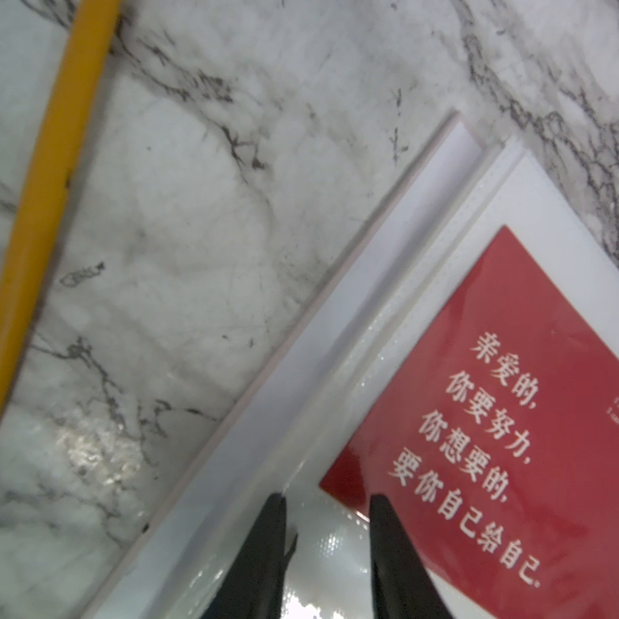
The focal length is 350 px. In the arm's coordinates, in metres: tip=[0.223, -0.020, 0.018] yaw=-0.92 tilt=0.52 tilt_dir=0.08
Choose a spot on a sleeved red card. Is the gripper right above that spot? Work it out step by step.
Sleeved red card: at (538, 428)
Spot straight below the gripper: (321, 510)
Error right in the image ≈ 0.073 m
Error up in the image ≈ 0.015 m
Image right, in the arm's axes = (cos(yaw), sin(yaw)) = (cos(-0.92), sin(-0.92)) = (0.606, -0.796)
Image up, in the arm's axes = (-sin(yaw), cos(yaw)) = (0.796, 0.606)
Move = error right × image right + error up × image up = 0.073 × (0.606, -0.796) + 0.015 × (0.796, 0.606) = (0.056, -0.049) m
New position = tip + move = (0.223, -0.020) + (0.056, -0.049) = (0.279, -0.069) m
Distance to move = √(0.056² + (-0.049)²) = 0.074 m
Lined up (within 0.02 m)? 0.074 ≥ 0.02, so no
